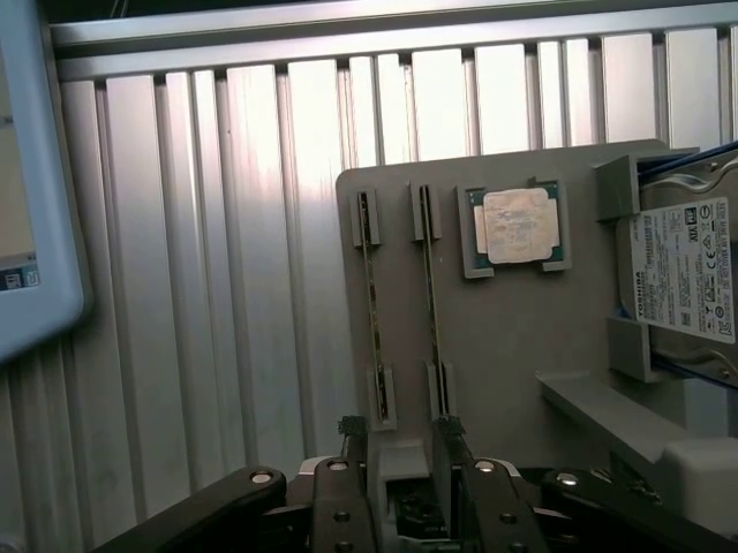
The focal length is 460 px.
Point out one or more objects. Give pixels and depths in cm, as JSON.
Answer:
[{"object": "square silver processor", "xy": [516, 228], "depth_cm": 26.9}, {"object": "white label", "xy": [687, 270], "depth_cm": 21.1}]

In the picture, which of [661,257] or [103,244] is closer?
[661,257]

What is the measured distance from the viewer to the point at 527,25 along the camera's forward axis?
0.285 metres

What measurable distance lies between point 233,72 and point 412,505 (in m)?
0.281

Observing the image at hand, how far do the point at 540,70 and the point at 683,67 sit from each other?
8.9 cm

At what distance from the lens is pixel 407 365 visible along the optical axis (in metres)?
0.286

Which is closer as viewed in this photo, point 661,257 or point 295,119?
point 661,257

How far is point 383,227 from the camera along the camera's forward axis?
0.284m

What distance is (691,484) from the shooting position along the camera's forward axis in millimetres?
151

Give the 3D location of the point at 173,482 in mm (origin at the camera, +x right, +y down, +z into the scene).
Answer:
(-130, 134, 302)

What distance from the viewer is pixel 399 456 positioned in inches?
10.81

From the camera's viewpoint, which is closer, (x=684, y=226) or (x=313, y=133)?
(x=684, y=226)

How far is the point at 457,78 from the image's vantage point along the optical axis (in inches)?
11.31

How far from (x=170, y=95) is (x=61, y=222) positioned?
0.345 ft

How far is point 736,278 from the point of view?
0.599 ft

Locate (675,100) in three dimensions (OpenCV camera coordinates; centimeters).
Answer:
(19.4, -11.5, 28.3)

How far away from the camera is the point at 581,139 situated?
286 millimetres

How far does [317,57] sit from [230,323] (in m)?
0.181
